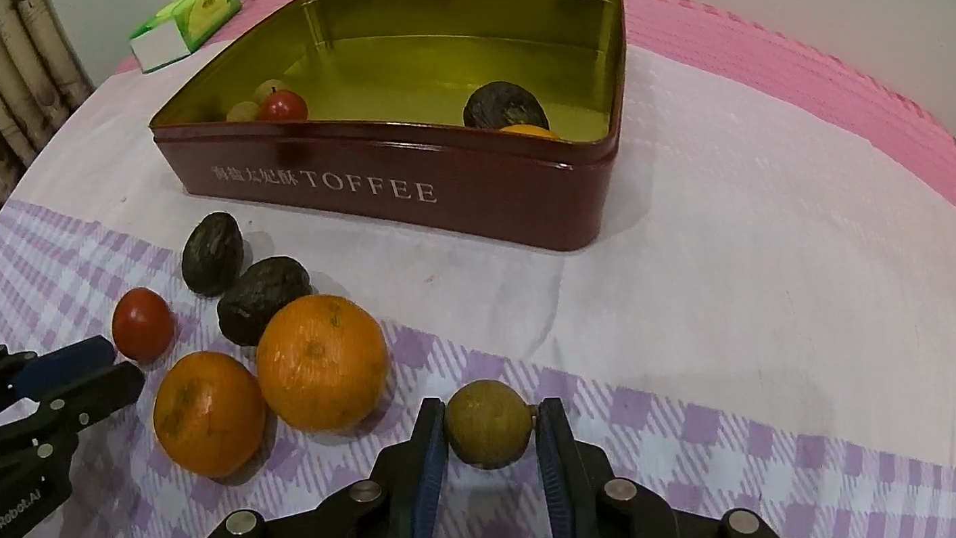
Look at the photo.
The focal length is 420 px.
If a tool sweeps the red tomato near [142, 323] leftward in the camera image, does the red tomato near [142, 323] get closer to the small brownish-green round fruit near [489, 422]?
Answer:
no
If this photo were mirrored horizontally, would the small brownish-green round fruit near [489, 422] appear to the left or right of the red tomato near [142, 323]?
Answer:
left
